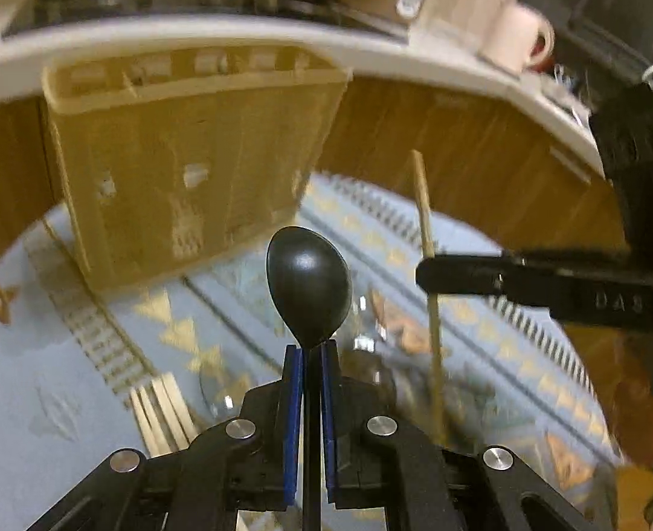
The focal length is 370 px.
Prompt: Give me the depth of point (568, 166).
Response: About 801 millimetres.

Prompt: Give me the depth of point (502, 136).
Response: About 933 millimetres.

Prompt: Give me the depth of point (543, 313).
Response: About 362 millimetres.

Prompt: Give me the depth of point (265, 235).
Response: About 301 millimetres.

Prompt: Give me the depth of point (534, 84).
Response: About 1024 millimetres.

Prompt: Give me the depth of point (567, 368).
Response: About 317 millimetres.

